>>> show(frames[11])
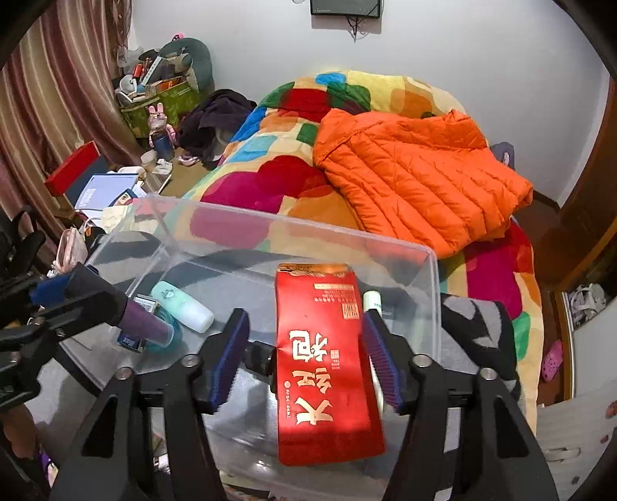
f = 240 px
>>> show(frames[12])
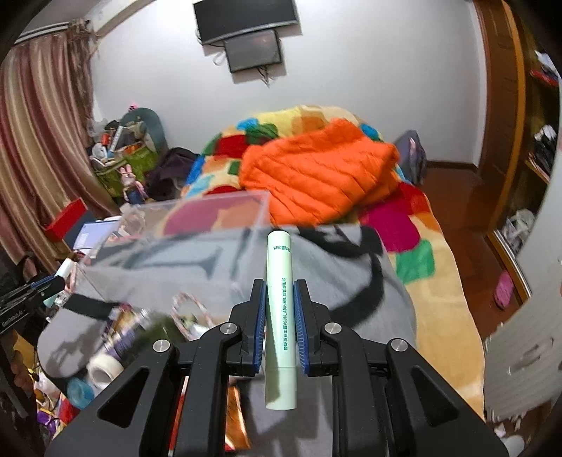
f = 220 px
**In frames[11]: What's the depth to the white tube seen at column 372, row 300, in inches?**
7.4

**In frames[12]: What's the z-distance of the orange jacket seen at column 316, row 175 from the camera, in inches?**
20.0

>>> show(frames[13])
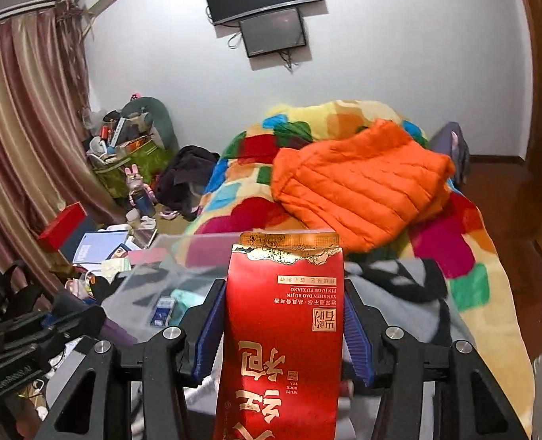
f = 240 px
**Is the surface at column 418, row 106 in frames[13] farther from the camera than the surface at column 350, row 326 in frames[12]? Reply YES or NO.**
YES

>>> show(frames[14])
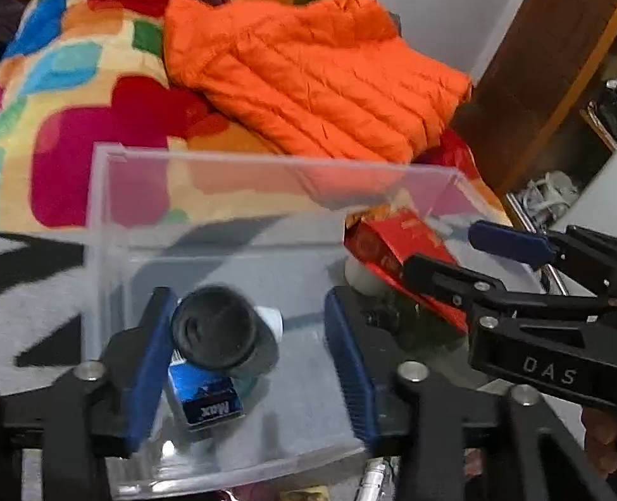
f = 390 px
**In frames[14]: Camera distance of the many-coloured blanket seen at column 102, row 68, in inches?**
17.5

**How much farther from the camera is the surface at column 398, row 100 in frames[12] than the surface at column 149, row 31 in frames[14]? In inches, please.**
30.8

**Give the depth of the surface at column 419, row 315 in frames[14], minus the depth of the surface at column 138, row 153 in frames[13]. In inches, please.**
-51.3

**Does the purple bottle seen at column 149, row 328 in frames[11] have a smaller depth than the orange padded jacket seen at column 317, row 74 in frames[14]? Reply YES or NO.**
YES

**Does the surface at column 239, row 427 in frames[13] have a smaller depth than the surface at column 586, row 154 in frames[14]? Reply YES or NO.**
YES

